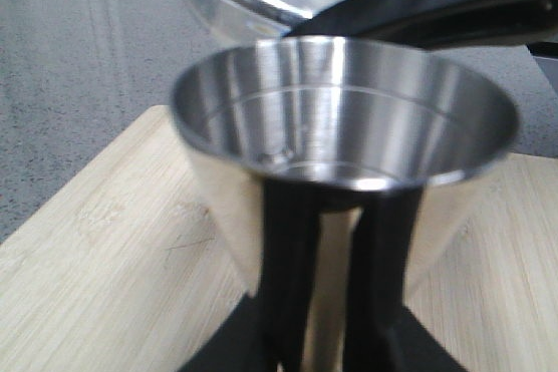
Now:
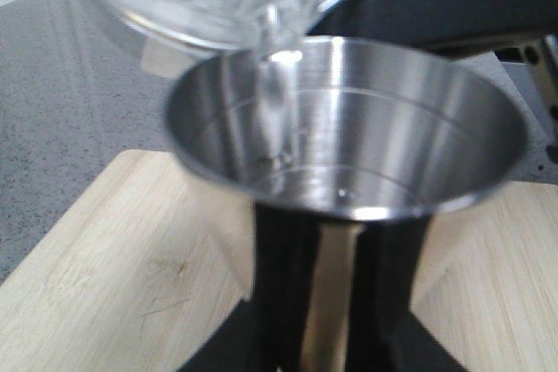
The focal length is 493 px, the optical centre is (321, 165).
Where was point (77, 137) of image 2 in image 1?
[109, 94]
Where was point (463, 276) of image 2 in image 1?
[482, 237]
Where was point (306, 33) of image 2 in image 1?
moved
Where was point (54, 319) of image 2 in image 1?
[84, 246]
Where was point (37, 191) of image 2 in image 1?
[69, 139]
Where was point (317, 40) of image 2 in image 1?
moved
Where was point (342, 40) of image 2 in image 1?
moved
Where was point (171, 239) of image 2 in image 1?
[197, 185]
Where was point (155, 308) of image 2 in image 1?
[180, 243]
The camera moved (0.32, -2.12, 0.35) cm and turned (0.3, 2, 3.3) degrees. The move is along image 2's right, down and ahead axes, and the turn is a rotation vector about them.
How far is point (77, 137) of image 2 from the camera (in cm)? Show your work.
Same point in image 1: (109, 94)
Lens distortion: small
Without the rotation = (109, 94) rotated by (-0.3, -2, -3.3) degrees = (85, 109)
Shift in y = 109 - 137 = -28 px
Pixels from centre = 109 - 165 = -56 px
Depth = (focal length · move down - pixels from centre · move ahead) / shift = (493 · (-2.12) - (-56) · 0.35) / (-28) = (-1045.16 - (-19.6)) / (-28) = -1025.56 / (-28) = 36.6 cm
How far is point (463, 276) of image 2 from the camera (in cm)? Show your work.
Same point in image 1: (482, 237)
Lens distortion: small
Without the rotation = (482, 237) rotated by (-0.3, -2, -3.3) degrees = (467, 230)
Shift in y = 230 - 276 = -46 px
Pixels from centre = 230 - 165 = 65 px
Depth = (focal length · move down - pixels from centre · move ahead) / shift = (493 · (-2.12) - 65 · 0.35) / (-46) = (-1045.16 - 22.75) / (-46) = -1067.91 / (-46) = 23.2 cm
